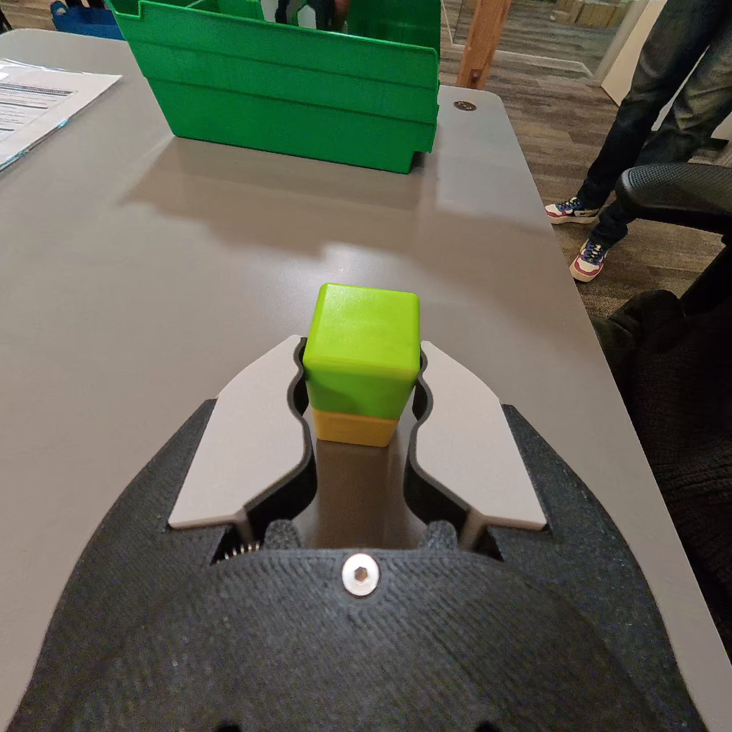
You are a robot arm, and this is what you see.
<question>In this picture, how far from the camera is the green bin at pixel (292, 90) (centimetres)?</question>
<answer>28.5 centimetres</answer>
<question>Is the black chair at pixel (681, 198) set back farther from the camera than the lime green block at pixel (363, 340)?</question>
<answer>Yes</answer>
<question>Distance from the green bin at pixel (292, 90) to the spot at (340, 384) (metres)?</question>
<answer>0.317 metres</answer>
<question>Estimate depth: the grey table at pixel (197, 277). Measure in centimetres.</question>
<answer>23.4 centimetres</answer>
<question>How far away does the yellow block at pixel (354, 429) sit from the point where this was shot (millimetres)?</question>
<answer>153 millimetres</answer>
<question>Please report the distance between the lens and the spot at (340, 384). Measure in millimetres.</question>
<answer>116 millimetres</answer>
